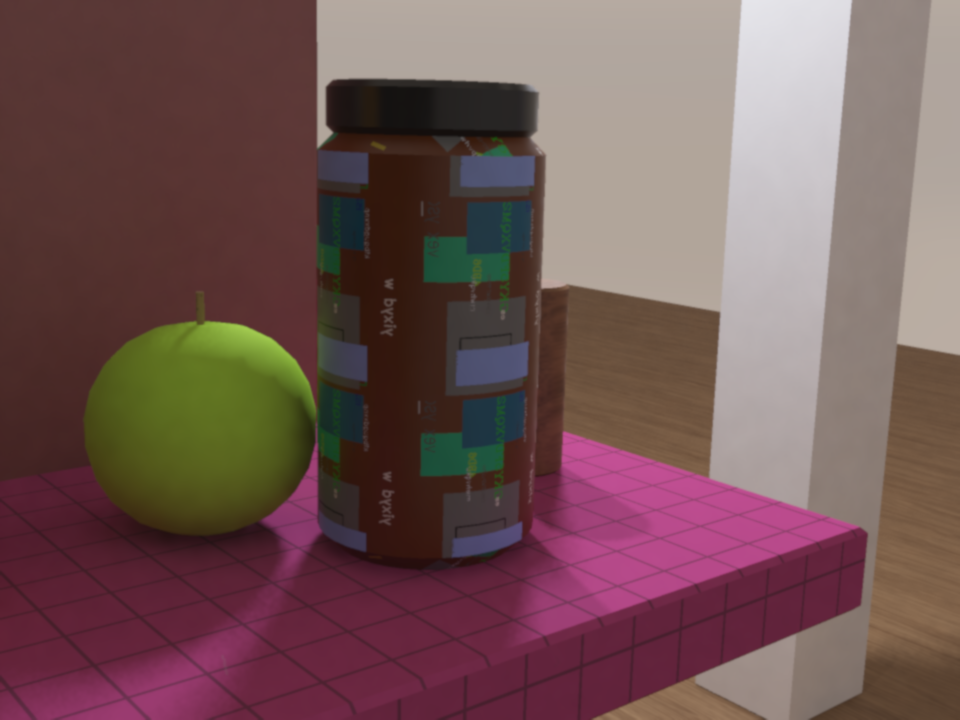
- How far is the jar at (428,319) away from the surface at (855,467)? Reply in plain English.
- The distance is about 1617 mm.
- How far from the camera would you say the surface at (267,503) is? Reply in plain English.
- Approximately 354 mm.
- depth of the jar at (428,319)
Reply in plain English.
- About 322 mm from the camera.
